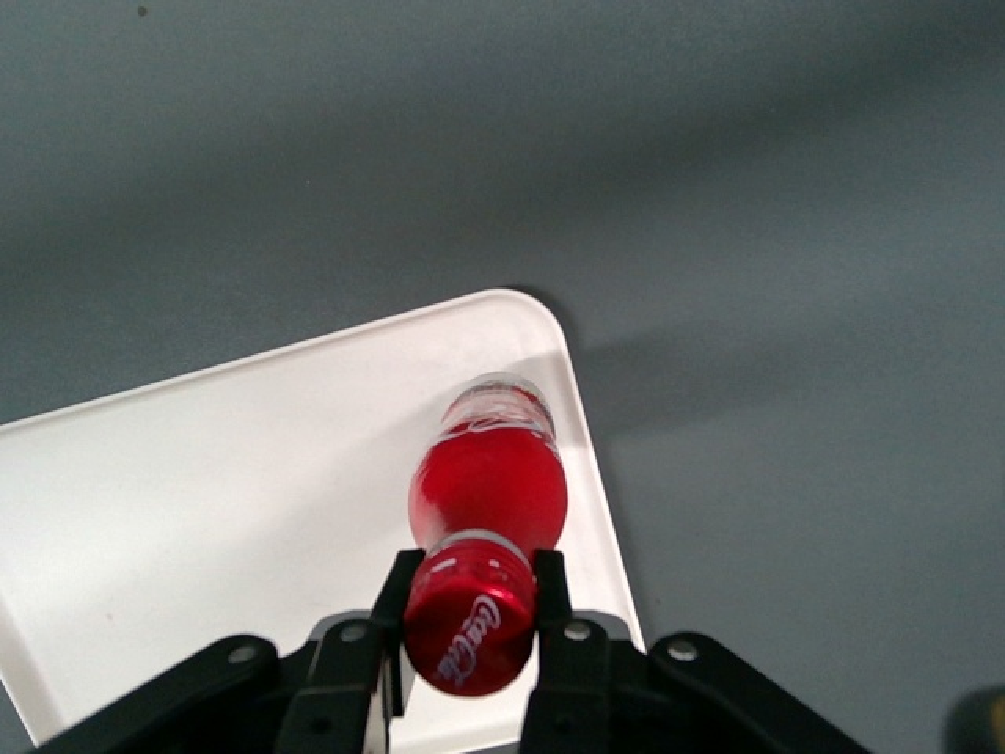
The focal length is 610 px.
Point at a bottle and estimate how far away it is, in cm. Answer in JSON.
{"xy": [487, 494], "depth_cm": 16.6}
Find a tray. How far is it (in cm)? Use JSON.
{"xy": [186, 511], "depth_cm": 34.6}
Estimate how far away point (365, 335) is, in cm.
32.3
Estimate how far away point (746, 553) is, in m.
0.349
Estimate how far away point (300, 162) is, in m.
0.305
